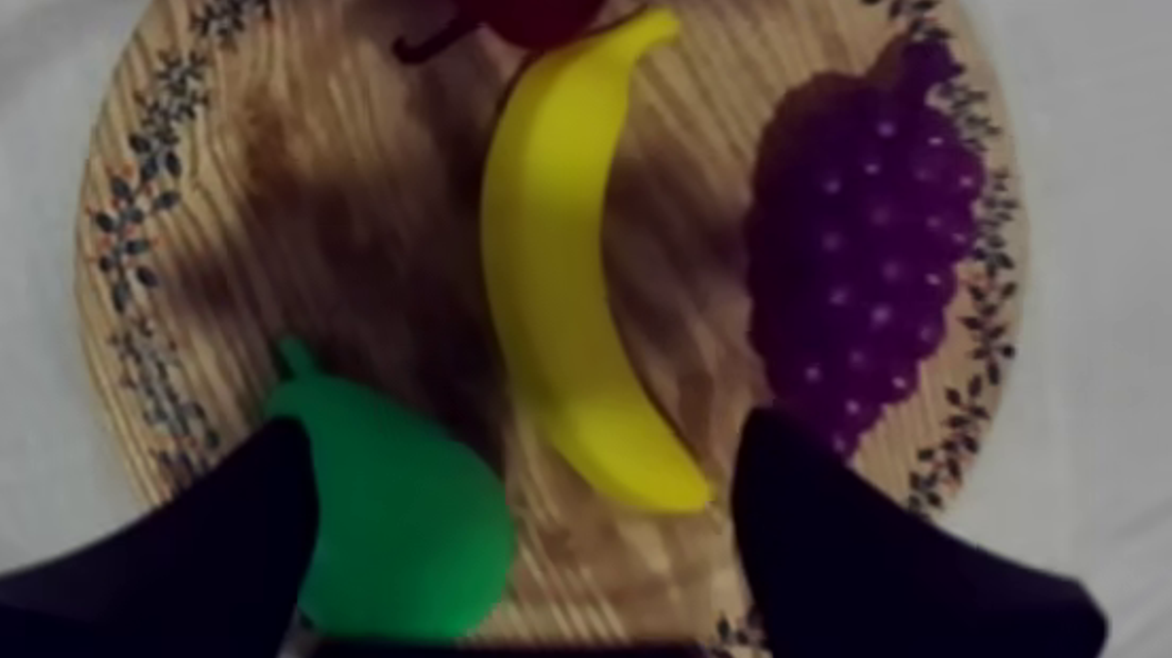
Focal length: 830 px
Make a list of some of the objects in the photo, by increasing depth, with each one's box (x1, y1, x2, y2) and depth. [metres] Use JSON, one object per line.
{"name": "green toy pear", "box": [265, 340, 516, 641], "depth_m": 0.192}
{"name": "yellow toy banana", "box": [482, 8, 711, 512], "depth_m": 0.203}
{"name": "purple toy grapes", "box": [745, 42, 985, 456], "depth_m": 0.209}

